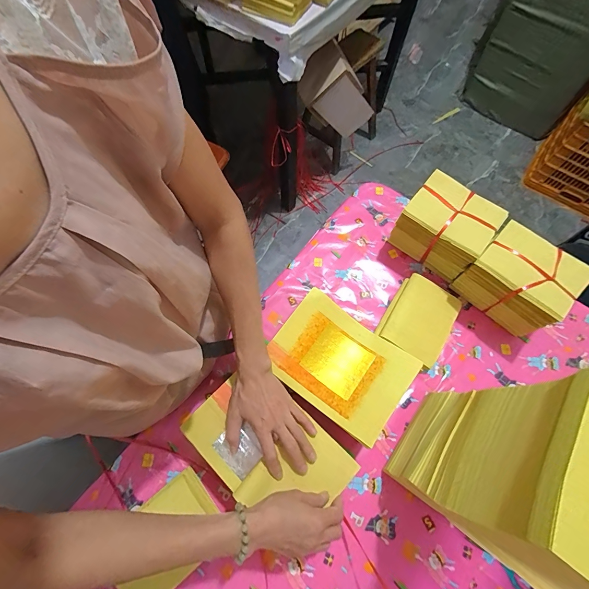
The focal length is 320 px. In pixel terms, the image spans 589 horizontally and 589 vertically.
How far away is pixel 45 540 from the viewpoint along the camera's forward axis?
28.7cm

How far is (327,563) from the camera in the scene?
1.667 ft

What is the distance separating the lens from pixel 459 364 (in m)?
0.629

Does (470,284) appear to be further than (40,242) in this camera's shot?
Yes

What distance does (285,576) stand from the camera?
0.503 metres

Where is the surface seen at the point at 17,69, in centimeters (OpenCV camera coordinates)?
(-14.8, -12.1, 17.0)

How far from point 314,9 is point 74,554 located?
129.9 cm

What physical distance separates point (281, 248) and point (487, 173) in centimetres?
117.7

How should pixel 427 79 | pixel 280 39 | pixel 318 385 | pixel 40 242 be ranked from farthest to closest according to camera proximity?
pixel 427 79 > pixel 280 39 > pixel 318 385 > pixel 40 242

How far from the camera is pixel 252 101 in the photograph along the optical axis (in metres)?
1.715

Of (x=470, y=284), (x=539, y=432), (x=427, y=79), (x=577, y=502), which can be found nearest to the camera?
(x=577, y=502)

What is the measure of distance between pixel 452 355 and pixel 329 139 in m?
1.327

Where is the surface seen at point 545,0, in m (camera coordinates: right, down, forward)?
(1.068, -1.250, 1.354)

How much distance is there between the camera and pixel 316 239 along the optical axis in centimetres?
72.4

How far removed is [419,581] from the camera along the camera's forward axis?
0.503 metres

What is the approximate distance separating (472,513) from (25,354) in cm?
41.9

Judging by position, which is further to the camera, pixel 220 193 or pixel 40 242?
pixel 220 193

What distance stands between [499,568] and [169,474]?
558 millimetres

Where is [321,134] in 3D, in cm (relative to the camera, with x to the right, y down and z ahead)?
(13.8, -80.3, 159.6)

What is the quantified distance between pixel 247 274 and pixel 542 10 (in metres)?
1.919

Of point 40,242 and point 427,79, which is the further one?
point 427,79

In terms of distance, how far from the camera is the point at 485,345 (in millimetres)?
636

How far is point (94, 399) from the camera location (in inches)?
10.44
